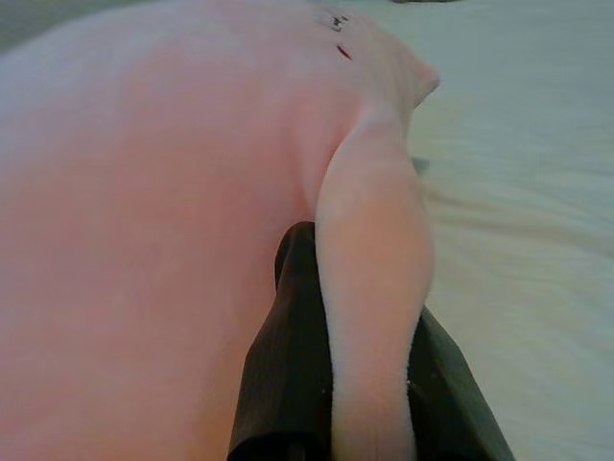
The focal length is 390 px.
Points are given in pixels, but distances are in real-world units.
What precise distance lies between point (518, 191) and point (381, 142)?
249mm

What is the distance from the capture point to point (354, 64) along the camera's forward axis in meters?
0.15

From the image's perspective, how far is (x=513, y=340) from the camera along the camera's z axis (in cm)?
21.7

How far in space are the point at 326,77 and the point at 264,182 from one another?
0.158ft

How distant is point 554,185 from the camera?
0.30 m

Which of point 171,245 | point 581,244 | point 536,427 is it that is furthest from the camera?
point 581,244

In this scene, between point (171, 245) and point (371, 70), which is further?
point (371, 70)

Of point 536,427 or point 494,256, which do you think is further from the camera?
point 494,256

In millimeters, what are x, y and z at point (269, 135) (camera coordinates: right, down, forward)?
(-11, -28, 118)

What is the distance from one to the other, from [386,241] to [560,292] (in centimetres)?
21.7

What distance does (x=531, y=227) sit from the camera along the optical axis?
0.909ft

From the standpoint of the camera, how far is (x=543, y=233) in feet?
0.89

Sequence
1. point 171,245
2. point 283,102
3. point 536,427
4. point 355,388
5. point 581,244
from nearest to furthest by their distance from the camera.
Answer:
point 355,388
point 171,245
point 283,102
point 536,427
point 581,244

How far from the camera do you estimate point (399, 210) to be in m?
0.08

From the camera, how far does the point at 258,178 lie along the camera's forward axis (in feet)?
0.37

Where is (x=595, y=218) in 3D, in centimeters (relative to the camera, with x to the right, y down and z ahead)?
(20.3, -0.7, 27.4)

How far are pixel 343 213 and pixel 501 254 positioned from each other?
0.22 meters

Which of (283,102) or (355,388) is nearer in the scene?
(355,388)

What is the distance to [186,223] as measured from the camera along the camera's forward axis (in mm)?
103

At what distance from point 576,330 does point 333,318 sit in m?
0.21

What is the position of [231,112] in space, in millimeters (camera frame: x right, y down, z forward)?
(-23, -36, 121)

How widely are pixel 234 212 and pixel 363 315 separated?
0.183ft

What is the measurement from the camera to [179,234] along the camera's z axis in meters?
0.10
